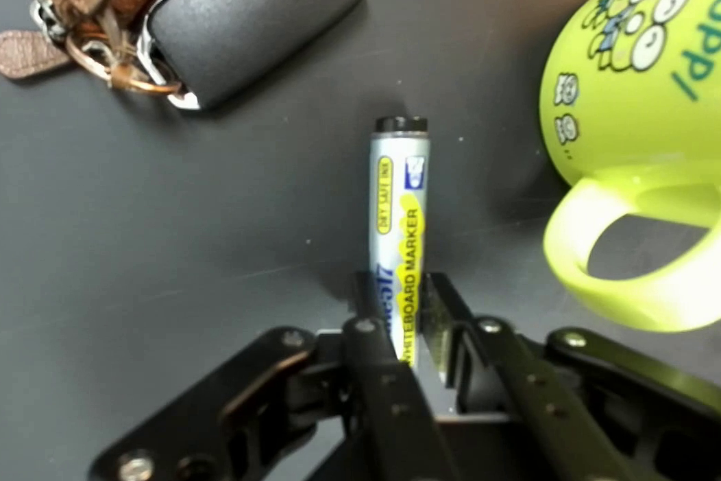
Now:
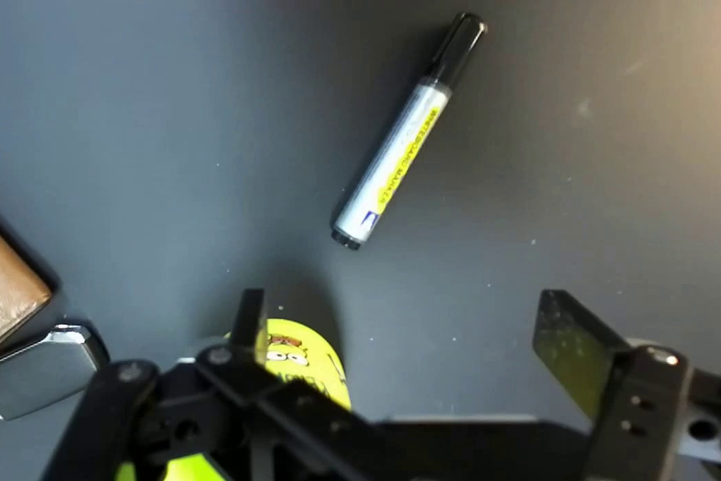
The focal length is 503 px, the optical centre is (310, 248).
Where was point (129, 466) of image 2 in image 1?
on the gripper
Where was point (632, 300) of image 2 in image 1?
out of view
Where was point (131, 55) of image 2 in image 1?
out of view
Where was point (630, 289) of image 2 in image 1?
out of view
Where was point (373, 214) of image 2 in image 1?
out of view
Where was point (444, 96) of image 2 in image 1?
out of view
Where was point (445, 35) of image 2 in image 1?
out of view
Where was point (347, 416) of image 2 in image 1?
on the gripper
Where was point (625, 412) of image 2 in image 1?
on the gripper
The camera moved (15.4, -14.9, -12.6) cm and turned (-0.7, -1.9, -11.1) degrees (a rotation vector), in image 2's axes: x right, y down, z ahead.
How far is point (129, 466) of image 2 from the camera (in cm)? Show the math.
Match in image 1: it moves with the camera, so can't triangulate
Estimated depth ≈ 8.5 cm
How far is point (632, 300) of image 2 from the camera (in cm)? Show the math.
Match in image 1: out of view, so can't triangulate
Estimated depth ≈ 28.8 cm
